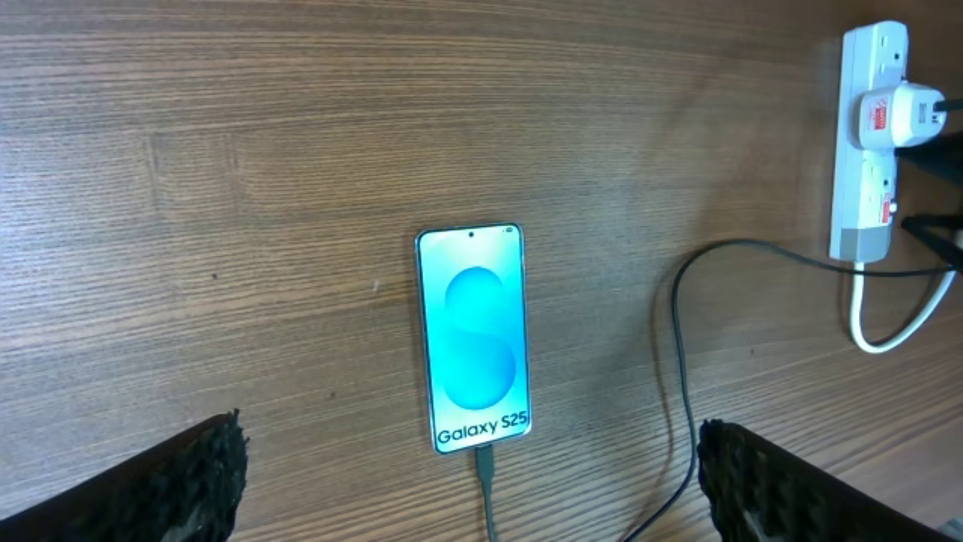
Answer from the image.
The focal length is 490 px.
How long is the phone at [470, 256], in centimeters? The object referred to as the phone at [470, 256] is roughly 14.3 cm long.
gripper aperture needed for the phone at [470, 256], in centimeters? From the image, the width of the phone at [470, 256] is estimated at 6.8 cm.
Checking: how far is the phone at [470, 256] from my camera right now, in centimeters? The z-distance from the camera to the phone at [470, 256] is 30.5 cm.
